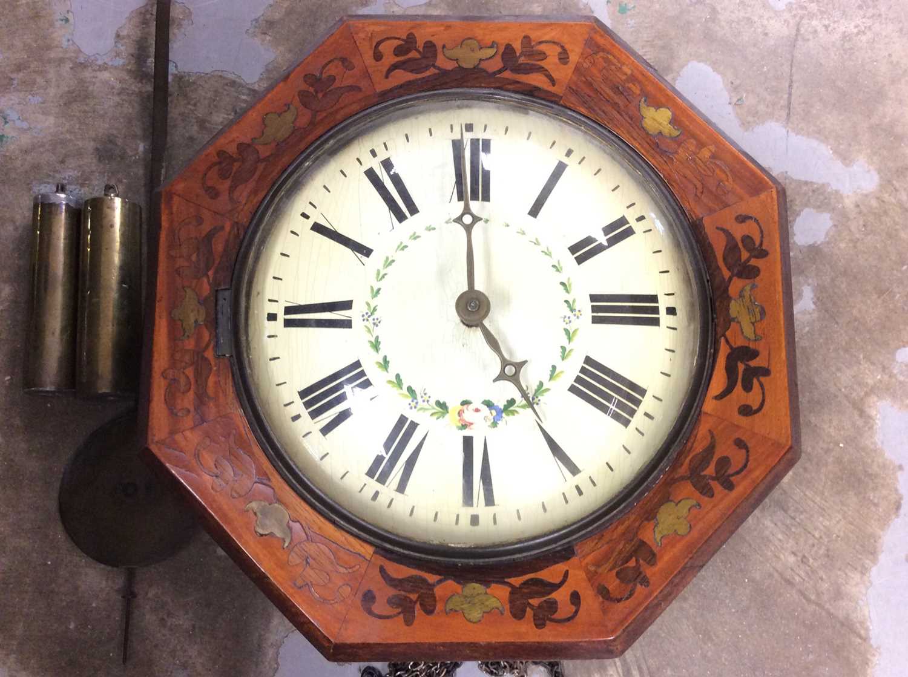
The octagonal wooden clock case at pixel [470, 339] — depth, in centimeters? 67.3 cm
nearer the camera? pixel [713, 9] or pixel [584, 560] pixel [584, 560]
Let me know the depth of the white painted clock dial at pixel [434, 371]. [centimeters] 67.1 cm
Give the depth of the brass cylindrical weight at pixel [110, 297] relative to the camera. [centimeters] 71.0 cm
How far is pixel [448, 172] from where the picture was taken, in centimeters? 68.1 cm
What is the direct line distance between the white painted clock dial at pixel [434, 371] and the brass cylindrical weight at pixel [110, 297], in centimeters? 20.4 cm
